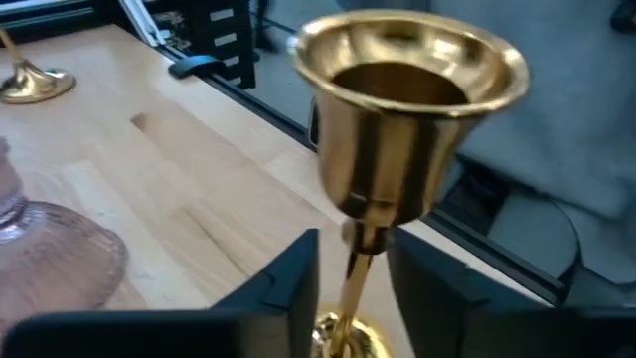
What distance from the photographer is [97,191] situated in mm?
234

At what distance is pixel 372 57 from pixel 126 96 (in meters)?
0.330

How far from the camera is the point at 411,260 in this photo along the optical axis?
8.1 cm

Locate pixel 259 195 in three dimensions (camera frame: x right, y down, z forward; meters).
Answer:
(-0.045, 0.010, 0.238)

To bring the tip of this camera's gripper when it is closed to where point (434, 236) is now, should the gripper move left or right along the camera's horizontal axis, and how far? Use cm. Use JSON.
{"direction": "right", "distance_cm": 6.8}

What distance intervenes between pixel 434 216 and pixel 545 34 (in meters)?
0.380

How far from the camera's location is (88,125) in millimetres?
289

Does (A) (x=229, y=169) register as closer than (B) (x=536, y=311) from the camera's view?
No

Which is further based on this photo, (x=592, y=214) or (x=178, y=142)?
(x=592, y=214)

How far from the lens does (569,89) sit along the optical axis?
44.9 centimetres

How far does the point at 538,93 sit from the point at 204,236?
501 mm

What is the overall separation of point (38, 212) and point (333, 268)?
15.6 cm

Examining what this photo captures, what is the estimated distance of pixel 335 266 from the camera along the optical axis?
199 mm

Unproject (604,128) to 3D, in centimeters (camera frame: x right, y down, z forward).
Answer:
(40.3, -7.6, 45.1)

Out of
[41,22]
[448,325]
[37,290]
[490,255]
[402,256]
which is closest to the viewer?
[448,325]

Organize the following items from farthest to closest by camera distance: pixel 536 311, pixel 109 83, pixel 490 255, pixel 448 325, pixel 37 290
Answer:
pixel 109 83
pixel 490 255
pixel 37 290
pixel 448 325
pixel 536 311

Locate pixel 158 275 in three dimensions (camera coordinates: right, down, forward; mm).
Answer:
(-96, 55, 189)

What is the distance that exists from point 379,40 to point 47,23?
1.743ft

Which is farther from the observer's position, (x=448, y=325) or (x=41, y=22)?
(x=41, y=22)

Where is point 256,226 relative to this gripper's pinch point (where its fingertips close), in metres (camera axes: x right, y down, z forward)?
(-0.053, 0.011, 0.109)

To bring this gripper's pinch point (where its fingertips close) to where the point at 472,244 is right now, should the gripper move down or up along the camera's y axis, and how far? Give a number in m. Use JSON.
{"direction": "down", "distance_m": 0.023}

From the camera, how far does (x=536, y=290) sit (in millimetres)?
194

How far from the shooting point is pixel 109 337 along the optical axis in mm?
36

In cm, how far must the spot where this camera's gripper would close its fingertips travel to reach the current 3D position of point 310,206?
12.5

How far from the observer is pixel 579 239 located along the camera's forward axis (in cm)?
48.8

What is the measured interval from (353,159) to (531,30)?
516 mm

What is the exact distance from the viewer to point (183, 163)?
259mm
